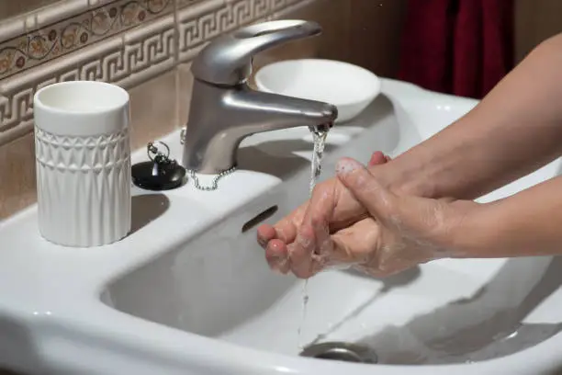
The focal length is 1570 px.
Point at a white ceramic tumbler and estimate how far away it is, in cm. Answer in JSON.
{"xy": [83, 162], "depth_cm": 107.3}
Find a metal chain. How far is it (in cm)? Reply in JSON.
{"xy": [195, 176], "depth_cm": 121.1}
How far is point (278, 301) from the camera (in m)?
1.250
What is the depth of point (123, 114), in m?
1.078
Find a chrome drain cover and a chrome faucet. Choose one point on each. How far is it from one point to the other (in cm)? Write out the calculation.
Chrome drain cover: at (341, 352), depth ≈ 120.2 cm
Chrome faucet: at (241, 101), depth ≈ 118.4 cm
Difference in the image plane ≈ 20.6 cm
Depth difference = 120.2 - 118.4 = 1.8 cm
Straight-line distance = sqrt(difference in the image plane^2 + depth difference^2) = sqrt(20.6^2 + 1.8^2) = 20.7 cm
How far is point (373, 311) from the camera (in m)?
1.256
